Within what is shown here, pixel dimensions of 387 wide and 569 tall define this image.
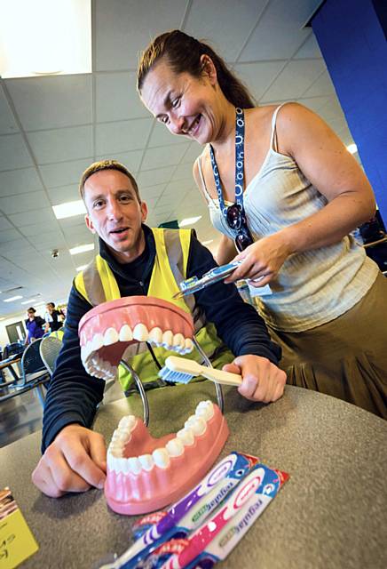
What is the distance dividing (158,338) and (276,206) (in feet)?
1.92

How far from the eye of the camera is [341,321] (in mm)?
789

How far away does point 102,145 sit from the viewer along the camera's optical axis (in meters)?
3.30

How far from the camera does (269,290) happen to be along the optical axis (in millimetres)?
900

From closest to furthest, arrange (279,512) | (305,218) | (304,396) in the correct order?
(279,512), (304,396), (305,218)

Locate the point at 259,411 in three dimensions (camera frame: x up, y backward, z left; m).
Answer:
(-0.23, -0.54, -0.12)

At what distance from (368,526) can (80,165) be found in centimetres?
391

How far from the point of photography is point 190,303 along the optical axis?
0.90 metres

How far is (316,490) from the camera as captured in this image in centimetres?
34

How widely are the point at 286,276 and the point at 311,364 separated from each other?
0.26 meters

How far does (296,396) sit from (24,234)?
5.52 m

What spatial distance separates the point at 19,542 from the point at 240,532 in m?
0.33

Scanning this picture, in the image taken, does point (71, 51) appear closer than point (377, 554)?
No

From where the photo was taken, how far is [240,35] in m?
2.43

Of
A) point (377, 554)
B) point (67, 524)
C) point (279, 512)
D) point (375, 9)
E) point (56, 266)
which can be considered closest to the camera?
point (377, 554)

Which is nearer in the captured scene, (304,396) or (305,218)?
(304,396)

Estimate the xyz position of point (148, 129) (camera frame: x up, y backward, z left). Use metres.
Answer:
(1.72, -3.27, 0.50)

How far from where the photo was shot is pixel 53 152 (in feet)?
10.2

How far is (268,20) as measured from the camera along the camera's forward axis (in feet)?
7.81

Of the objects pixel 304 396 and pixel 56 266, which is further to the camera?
pixel 56 266

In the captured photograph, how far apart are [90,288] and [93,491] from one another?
0.51 meters

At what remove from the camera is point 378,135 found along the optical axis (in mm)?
2326

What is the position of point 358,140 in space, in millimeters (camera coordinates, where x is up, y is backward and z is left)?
(1229, -2508, -1403)
